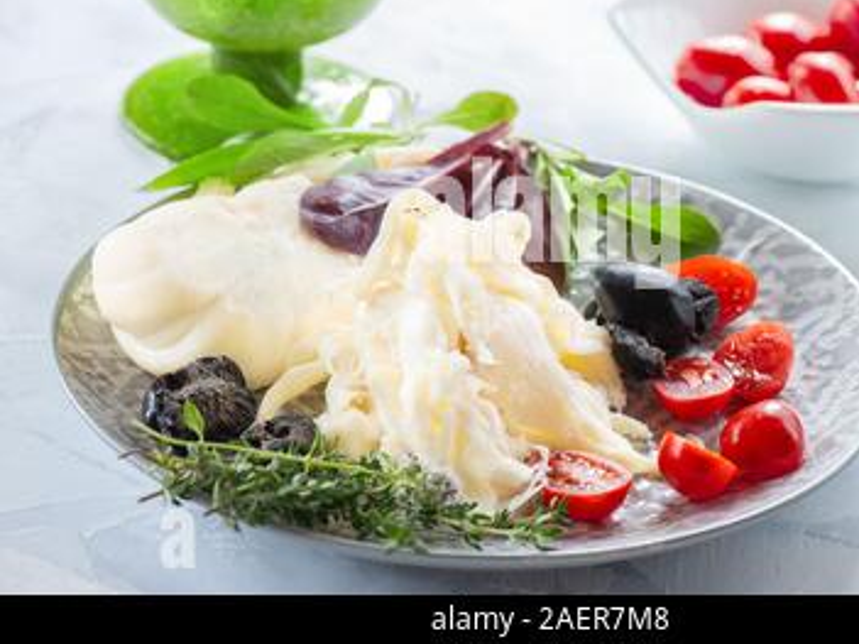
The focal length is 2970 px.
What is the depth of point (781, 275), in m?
0.93
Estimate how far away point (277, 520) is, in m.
0.77
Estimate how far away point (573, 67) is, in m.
1.12
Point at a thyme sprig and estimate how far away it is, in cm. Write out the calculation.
Location: (336, 493)
Endpoints: (145, 454), (561, 532)
Apparent size = sqrt((561 - 145)^2 + (532 - 454)^2) = 423 px
Actual size ≈ 11.0 cm
Depth = focal length * actual size / apparent size = 2970 * 11.0 / 423 = 77.2 cm
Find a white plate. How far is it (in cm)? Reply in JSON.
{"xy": [652, 510], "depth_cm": 80.7}
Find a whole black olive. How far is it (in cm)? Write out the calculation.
Location: (206, 397)
Endpoints: (143, 405), (255, 397)
Apparent size = sqrt((255 - 143)^2 + (405 - 397)^2) = 112 px
Actual size ≈ 3.1 cm
Depth = focal length * actual size / apparent size = 2970 * 3.1 / 112 = 82.2 cm
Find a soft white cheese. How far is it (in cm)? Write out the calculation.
Location: (223, 282)
Endpoints: (94, 287), (353, 277)
Apparent size = sqrt((353 - 94)^2 + (287 - 277)^2) = 259 px
Actual size ≈ 7.4 cm
Depth = focal length * actual size / apparent size = 2970 * 7.4 / 259 = 84.9 cm
